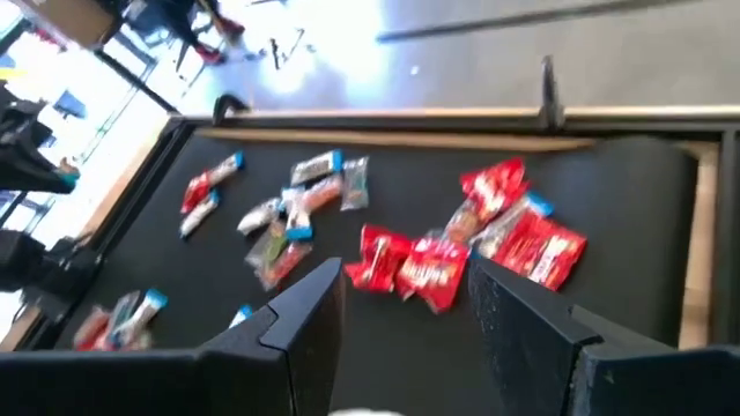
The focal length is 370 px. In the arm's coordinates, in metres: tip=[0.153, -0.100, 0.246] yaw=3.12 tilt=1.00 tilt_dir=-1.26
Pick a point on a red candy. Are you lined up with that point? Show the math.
Red candy: at (384, 246)
Spot straight below the gripper: (532, 377)
Offset right in the picture: about -0.125 m
Offset up in the picture: about 0.139 m
Picture right, in the arm's axes = (cos(yaw), sin(yaw)) = (cos(3.12), sin(3.12)) = (-1.000, 0.022)
Picture up, in the arm's axes = (-sin(yaw), cos(yaw)) = (-0.022, -1.000)
Move = offset right * picture right + offset up * picture up = -0.125 * (-1.000, 0.022) + 0.139 * (-0.022, -1.000) = (0.122, -0.142) m
New position = tip + move = (0.153, -0.100) + (0.122, -0.142) = (0.275, -0.242) m
Distance to move = sqrt(0.122^2 + (-0.142)^2) = 0.187 m
Lined up (within 0.02 m)? 0.187 >= 0.02, so no
